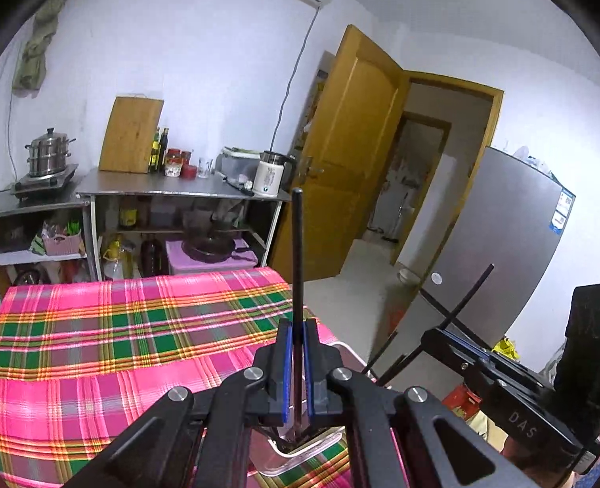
Q: Is the surface at [440, 307] less than 0.6 metres from the camera? (yes/no)
A: no
Q: Is the surface at [314, 393] less than 0.04 metres from the camera? (yes/no)
A: no
Q: Is the surface at [373, 150] less than 3 metres from the camera? (yes/no)
A: yes
Q: Is the surface at [433, 206] less than 5.4 metres from the camera? (yes/no)
A: yes
